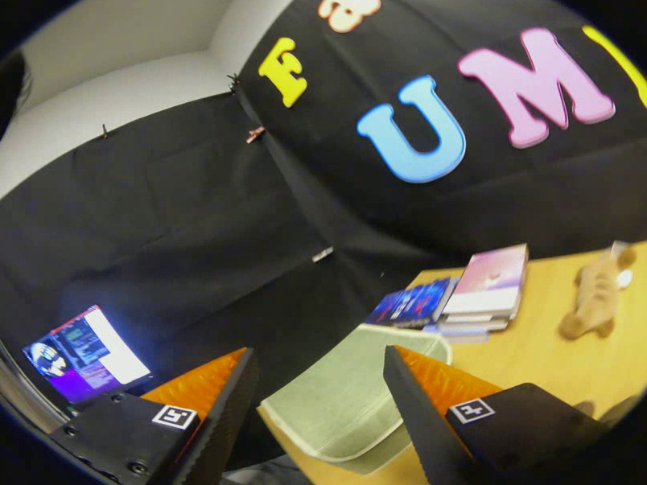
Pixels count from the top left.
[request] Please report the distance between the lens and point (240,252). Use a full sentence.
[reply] Point (240,252) has a depth from the camera of 1055 mm.
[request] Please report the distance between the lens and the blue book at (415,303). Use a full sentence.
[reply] The blue book at (415,303) has a depth from the camera of 656 mm.
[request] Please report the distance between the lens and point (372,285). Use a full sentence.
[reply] Point (372,285) has a depth from the camera of 1207 mm.
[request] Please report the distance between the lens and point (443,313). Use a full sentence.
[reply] Point (443,313) has a depth from the camera of 507 mm.
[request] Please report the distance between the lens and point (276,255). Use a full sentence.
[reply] Point (276,255) has a depth from the camera of 1129 mm.
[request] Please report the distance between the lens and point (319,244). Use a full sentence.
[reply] Point (319,244) has a depth from the camera of 1242 mm.
